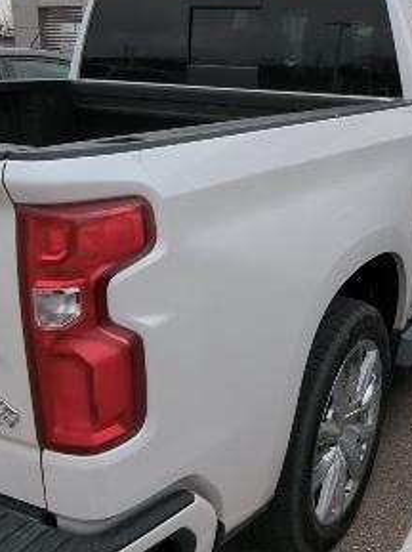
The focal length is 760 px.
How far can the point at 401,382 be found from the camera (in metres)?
3.92

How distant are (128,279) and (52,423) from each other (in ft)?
1.09

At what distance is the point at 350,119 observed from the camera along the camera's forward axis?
2.36 m

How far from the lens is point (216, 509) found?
1.90 metres

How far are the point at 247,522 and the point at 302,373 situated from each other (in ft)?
1.43

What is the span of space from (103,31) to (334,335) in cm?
229

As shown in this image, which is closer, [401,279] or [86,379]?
[86,379]

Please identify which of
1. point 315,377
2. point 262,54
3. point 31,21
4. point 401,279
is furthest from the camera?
point 31,21

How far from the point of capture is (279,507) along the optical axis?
2318 mm

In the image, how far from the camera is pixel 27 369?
1.56 meters

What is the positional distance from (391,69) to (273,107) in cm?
53

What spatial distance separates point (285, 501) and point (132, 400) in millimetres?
918

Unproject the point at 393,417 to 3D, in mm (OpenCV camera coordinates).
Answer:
(913, 687, 3615)

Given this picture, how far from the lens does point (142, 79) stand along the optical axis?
385 cm

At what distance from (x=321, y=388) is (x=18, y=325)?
1.08 metres

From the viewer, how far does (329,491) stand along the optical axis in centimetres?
256

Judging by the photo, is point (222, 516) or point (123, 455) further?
point (222, 516)

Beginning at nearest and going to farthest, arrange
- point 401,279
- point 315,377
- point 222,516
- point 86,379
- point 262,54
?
1. point 86,379
2. point 222,516
3. point 315,377
4. point 401,279
5. point 262,54

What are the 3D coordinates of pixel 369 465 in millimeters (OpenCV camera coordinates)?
(621, 720, 2841)

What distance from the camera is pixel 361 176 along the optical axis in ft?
7.90

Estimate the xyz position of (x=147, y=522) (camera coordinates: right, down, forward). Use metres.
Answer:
(-0.12, 0.53, 1.66)

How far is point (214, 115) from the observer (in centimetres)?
340

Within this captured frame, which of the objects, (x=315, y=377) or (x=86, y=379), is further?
(x=315, y=377)
